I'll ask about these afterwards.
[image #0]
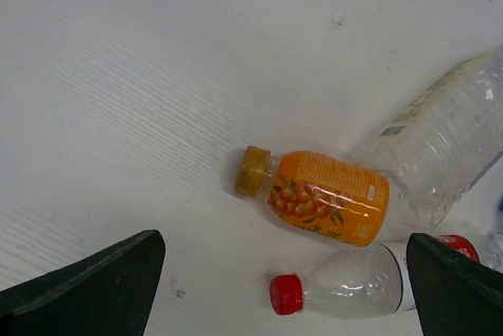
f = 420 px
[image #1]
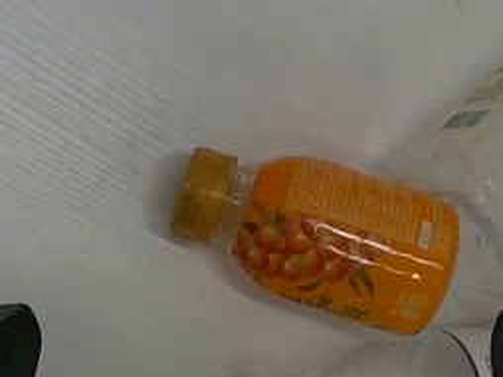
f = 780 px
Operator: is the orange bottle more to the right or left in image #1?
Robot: Right
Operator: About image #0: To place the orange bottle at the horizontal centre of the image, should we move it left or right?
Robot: Left
